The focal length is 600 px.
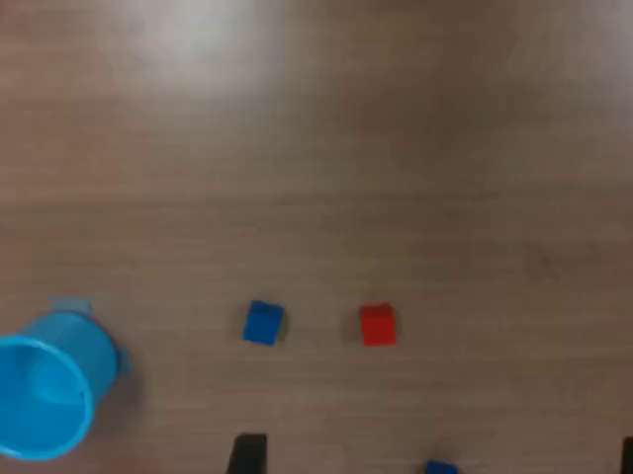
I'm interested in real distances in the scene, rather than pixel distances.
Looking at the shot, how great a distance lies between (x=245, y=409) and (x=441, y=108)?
0.294 metres

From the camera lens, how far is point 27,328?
456mm

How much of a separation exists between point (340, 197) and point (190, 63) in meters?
0.149

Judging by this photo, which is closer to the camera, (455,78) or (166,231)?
(455,78)

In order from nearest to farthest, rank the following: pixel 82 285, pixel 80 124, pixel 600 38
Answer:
pixel 600 38
pixel 80 124
pixel 82 285

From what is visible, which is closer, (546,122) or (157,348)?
(546,122)

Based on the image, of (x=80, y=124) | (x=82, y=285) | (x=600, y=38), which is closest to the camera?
(x=600, y=38)

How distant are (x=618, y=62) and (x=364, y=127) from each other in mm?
185

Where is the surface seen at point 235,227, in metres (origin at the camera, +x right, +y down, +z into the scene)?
(-0.063, -0.009, 0.477)

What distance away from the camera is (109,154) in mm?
467

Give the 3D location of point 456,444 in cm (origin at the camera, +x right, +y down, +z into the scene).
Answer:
(11.9, 17.4, 51.5)

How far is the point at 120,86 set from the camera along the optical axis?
455mm

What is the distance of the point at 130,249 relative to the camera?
0.485m

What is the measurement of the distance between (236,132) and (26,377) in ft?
0.883

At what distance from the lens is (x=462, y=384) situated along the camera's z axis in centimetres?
50.1

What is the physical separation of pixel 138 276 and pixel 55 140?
121 mm

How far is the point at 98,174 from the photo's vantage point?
0.471m

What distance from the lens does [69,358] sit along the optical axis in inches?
16.92

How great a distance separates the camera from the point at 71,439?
0.443 m

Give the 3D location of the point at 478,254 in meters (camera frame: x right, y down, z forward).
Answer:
(0.127, 0.012, 0.474)

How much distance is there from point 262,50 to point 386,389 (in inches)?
11.33

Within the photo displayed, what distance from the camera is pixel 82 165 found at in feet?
1.542

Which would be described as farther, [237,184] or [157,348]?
[157,348]
